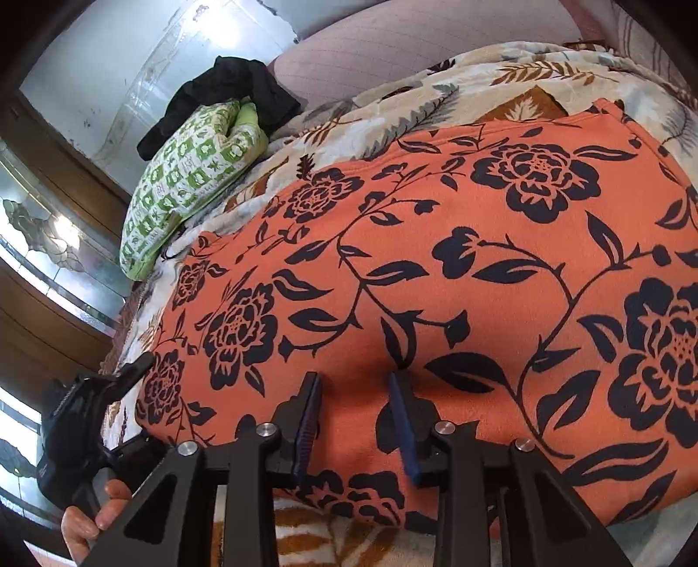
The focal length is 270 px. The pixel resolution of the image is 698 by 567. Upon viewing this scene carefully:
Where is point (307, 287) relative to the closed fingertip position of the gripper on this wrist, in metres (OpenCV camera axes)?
(-0.025, -0.047, 0.009)

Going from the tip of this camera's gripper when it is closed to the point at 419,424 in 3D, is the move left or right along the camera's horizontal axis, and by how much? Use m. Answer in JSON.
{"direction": "right", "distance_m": 0.020}

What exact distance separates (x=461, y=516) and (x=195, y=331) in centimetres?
20.5

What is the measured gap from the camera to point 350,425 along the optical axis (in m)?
0.106

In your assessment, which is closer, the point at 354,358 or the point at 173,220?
the point at 354,358

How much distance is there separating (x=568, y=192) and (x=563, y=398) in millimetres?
97

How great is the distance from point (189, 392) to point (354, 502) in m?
0.132

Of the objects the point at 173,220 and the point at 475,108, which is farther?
the point at 173,220

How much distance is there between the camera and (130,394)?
0.290 metres

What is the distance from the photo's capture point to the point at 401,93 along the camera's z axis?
309mm

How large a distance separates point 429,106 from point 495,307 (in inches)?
11.68

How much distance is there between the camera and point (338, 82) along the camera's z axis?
1.193 ft

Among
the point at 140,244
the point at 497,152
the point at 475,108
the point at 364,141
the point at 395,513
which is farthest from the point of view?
the point at 140,244

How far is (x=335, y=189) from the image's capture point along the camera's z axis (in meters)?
0.201

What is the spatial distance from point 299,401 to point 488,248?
0.097 m

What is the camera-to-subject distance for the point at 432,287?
0.343 ft

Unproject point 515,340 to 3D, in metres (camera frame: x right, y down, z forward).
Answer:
(0.059, 0.012, 0.085)

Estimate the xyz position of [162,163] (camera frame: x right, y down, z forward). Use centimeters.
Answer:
(-40.6, -30.5, 39.8)

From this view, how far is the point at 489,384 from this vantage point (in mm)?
89

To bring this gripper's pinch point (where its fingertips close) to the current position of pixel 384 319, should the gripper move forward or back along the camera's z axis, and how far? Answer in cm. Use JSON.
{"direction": "back", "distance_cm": 2.0}

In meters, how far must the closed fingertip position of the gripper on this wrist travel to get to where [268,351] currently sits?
0.048

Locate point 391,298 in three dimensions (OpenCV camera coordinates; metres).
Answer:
(0.016, -0.003, 0.111)

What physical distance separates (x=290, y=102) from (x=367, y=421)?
544 mm

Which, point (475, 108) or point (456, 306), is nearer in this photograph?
point (456, 306)

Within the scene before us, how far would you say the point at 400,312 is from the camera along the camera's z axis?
0.107m

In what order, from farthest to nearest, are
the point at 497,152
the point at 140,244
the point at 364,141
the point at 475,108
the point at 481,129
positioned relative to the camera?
the point at 140,244 → the point at 364,141 → the point at 475,108 → the point at 481,129 → the point at 497,152

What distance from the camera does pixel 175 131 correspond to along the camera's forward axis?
16.30 inches
